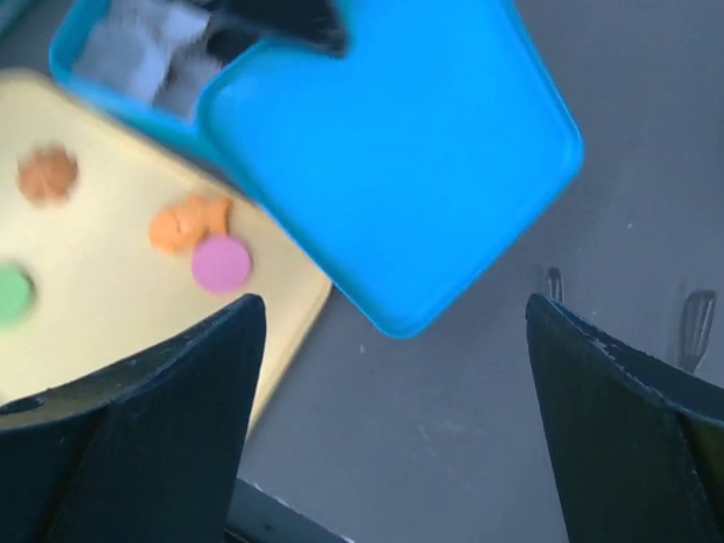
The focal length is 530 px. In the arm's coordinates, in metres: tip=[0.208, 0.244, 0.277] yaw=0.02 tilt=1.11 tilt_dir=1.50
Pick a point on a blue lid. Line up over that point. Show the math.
Blue lid: at (395, 160)
Going straight down, the gripper lands at: (338, 337)
Offset right in the image ≈ 0.021 m
Offset up in the image ≈ 0.092 m
Image right, in the arm's axes = (cos(yaw), sin(yaw)) = (cos(0.02), sin(0.02)) = (1.000, 0.020)
Image up, in the arm's axes = (-sin(yaw), cos(yaw)) = (-0.020, 1.000)
Move = offset right × image right + offset up × image up = 0.021 × (1.000, 0.020) + 0.092 × (-0.020, 1.000) = (0.019, 0.092) m
Target = tip + move = (0.208, 0.244) + (0.019, 0.092) = (0.227, 0.336) m
Distance to move = √(0.019² + 0.092²) = 0.094 m
Lined up before the move (within 0.02 m)? 0.094 ≥ 0.02, so no
